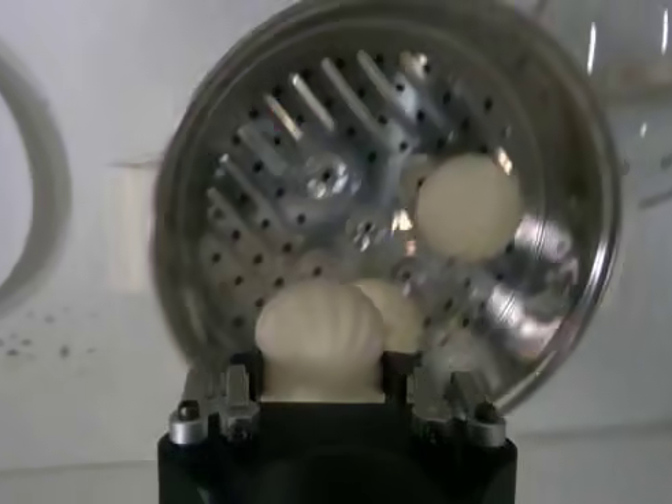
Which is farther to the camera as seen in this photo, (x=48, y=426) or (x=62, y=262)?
(x=48, y=426)

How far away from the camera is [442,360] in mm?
390

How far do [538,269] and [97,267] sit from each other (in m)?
0.427

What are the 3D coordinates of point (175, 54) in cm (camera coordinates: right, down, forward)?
(-15.6, -19.2, 42.3)

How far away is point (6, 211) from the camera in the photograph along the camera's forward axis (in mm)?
417

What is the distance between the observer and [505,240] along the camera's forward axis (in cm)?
32.9

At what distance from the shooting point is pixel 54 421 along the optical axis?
1.630 feet

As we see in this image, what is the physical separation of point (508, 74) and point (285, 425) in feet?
0.941

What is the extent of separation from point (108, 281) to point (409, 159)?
1.121ft

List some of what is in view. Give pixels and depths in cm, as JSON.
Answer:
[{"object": "steamed baozi", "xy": [319, 343], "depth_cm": 22.0}]

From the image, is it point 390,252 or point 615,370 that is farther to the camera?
point 615,370

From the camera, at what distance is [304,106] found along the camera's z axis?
323 millimetres

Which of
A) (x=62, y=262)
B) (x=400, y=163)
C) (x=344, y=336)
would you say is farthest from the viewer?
(x=62, y=262)

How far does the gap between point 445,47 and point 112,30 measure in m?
0.308

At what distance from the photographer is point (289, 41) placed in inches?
11.61

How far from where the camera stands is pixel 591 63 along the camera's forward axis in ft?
1.630

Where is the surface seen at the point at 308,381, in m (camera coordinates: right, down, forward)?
(-0.014, 0.063, 0.216)

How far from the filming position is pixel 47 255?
0.449 m
